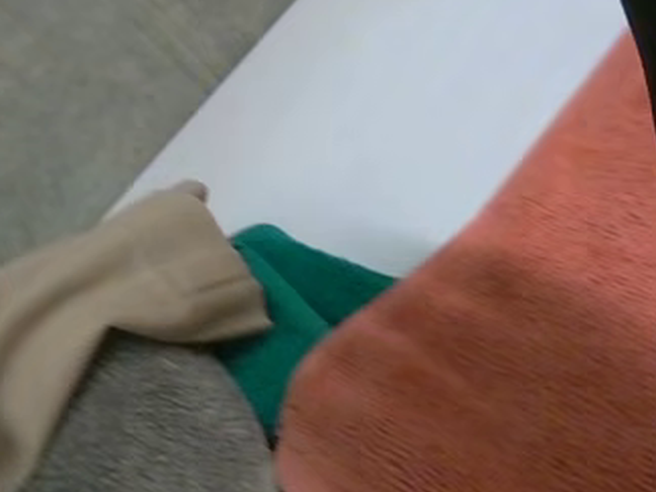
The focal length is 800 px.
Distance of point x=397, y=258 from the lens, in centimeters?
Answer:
33.5
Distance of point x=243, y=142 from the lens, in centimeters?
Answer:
54.0
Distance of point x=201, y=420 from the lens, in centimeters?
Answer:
25.4
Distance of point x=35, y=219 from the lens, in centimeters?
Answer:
62.9
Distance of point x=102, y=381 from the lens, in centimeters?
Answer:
24.6
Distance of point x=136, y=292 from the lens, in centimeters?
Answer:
26.8
